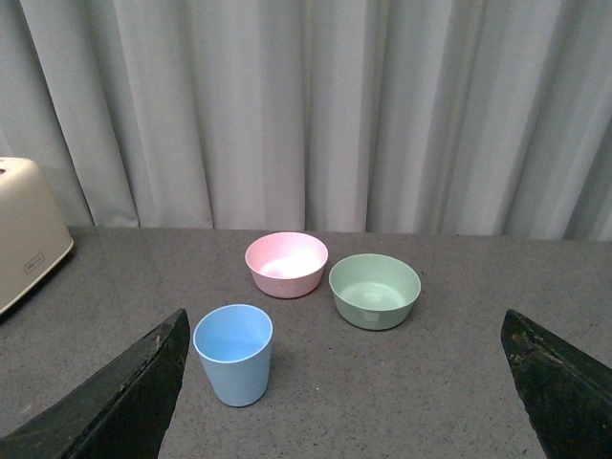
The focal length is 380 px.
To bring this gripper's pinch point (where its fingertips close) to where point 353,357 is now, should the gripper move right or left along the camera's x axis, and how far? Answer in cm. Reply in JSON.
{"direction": "right", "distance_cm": 4.7}

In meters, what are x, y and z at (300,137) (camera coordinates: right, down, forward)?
(-0.010, -0.159, 0.624)

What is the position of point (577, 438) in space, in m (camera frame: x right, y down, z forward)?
(0.054, 0.041, 0.075)

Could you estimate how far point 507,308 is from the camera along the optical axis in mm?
522

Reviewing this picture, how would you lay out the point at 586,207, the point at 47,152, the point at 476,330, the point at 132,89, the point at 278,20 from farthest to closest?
1. the point at 586,207
2. the point at 47,152
3. the point at 132,89
4. the point at 278,20
5. the point at 476,330

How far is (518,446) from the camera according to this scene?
1.164 feet

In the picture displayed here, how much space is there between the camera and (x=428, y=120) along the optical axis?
1.968 ft

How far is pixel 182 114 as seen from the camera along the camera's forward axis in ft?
1.938

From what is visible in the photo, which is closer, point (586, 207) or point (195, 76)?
point (195, 76)

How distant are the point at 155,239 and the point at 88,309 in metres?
0.187

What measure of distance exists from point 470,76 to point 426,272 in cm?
31.8

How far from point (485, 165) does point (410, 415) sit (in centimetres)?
45.0

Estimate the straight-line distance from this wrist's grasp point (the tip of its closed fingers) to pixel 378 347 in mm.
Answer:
385

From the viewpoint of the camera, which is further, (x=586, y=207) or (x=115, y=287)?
(x=586, y=207)

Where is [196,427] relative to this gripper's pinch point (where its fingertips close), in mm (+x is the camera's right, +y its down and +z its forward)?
(-116, 168, 271)

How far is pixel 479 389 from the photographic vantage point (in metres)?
0.408

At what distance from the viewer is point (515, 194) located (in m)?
0.691

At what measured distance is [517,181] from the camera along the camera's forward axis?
66.4 centimetres

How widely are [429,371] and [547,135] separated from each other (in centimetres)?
46.4

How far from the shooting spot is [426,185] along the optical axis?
0.665 metres

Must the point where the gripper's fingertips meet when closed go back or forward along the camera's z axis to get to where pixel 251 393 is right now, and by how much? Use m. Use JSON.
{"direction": "forward", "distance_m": 0.282}

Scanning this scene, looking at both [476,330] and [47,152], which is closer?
[476,330]

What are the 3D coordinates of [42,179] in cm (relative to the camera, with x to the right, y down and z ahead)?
(-39.1, -8.1, 55.9)

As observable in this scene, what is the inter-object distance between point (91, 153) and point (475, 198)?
0.665 m

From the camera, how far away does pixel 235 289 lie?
0.560 meters

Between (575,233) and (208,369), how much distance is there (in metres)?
0.706

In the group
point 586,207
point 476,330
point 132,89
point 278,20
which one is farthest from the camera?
point 586,207
